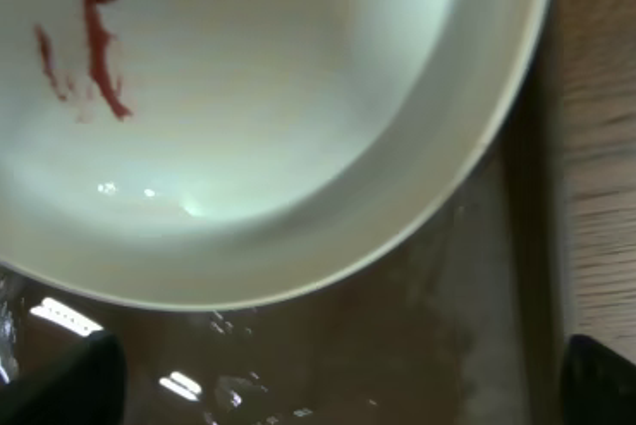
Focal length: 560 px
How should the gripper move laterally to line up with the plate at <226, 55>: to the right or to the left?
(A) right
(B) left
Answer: B
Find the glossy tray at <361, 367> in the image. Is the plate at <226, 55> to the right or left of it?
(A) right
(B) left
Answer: B
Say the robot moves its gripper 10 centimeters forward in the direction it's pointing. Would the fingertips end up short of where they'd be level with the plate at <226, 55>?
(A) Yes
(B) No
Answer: B
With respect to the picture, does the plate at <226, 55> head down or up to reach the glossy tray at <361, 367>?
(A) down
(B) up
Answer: A
